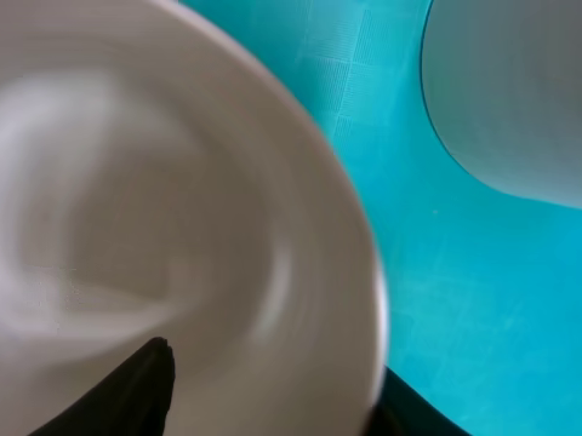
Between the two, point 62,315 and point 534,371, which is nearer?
point 62,315

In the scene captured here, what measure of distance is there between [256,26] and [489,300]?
10.0 centimetres

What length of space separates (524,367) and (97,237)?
13.4cm

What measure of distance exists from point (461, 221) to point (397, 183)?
0.021m

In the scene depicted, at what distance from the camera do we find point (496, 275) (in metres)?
0.117

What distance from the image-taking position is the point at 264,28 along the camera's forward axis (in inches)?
3.66

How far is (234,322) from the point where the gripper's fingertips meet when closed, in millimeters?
18

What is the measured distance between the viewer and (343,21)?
0.094 metres

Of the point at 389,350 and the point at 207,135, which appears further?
the point at 389,350

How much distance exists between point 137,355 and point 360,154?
0.234ft

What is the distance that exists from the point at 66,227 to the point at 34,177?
1.5 centimetres

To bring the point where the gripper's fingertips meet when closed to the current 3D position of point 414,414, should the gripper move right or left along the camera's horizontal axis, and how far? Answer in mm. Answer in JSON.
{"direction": "right", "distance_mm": 28}

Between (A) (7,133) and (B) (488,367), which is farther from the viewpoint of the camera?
(B) (488,367)

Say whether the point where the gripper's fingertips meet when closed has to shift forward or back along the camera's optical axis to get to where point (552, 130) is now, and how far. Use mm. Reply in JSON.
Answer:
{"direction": "back", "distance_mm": 20}

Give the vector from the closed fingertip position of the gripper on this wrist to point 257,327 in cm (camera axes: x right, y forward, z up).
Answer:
(0.0, 1.4, 0.3)

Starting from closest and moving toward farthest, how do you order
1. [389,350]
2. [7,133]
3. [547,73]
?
[547,73]
[7,133]
[389,350]

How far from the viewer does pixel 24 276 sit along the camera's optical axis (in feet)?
0.343

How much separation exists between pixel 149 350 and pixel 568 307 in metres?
0.119

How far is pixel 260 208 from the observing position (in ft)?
0.335

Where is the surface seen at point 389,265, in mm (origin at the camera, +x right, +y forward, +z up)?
(27, 113, -13)

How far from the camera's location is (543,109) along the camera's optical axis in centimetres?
7.4

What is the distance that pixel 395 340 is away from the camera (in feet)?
0.396

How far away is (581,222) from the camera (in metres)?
0.115

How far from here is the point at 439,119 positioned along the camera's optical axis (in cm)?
10.0

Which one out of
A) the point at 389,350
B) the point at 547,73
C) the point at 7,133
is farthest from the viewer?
the point at 389,350

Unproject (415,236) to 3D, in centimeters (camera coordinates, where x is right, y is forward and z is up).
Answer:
(3.4, 11.1, -0.5)

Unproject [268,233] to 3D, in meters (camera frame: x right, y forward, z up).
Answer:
(-0.006, 0.104, -0.004)
